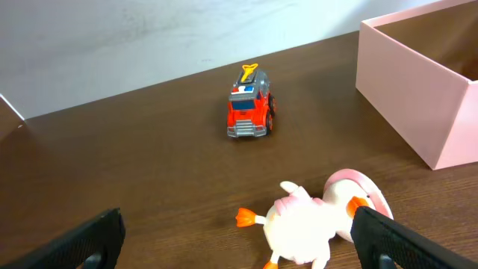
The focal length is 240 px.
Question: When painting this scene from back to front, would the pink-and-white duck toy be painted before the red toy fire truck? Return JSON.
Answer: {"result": "no"}

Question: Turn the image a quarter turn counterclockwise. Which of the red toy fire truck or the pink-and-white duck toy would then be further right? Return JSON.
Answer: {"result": "the pink-and-white duck toy"}

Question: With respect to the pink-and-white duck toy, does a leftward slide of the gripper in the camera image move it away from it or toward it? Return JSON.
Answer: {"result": "away from it"}

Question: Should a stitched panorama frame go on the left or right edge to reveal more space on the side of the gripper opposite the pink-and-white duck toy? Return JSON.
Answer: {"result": "left"}

